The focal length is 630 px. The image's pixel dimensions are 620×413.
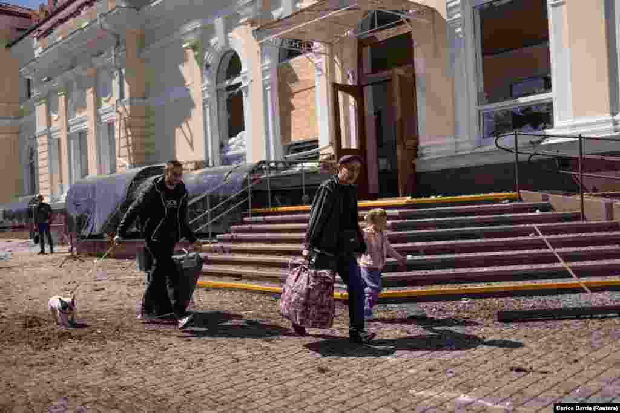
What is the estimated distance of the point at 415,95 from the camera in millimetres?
13297

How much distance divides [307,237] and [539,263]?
3.79 metres

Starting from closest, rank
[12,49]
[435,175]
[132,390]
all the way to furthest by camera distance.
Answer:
[132,390], [435,175], [12,49]

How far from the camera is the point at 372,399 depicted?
429 cm

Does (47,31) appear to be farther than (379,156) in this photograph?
Yes

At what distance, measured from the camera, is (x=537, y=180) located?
437 inches

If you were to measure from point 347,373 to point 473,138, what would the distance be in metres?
8.37

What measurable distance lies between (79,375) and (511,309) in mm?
4211

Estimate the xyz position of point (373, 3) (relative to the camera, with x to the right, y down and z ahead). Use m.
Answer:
(1.22, -3.90, 12.03)

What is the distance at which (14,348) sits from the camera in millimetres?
6078

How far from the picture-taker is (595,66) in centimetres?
1066

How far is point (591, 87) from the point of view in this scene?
421 inches

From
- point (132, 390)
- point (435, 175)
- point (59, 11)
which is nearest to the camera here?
point (132, 390)

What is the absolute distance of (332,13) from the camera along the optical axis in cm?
1233

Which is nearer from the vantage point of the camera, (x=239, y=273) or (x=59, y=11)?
(x=239, y=273)

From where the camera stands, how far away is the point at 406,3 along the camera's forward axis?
40.5 ft

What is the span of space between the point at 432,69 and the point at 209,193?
5.20 m

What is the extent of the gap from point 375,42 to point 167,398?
1095 cm

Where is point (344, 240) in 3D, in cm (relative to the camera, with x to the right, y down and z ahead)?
(33, 33, 596)

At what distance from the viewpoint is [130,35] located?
67.2 feet

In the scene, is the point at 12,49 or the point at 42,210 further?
the point at 12,49

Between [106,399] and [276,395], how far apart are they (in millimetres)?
1205

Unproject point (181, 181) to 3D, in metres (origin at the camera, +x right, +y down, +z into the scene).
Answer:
(-1.48, -0.29, 7.20)
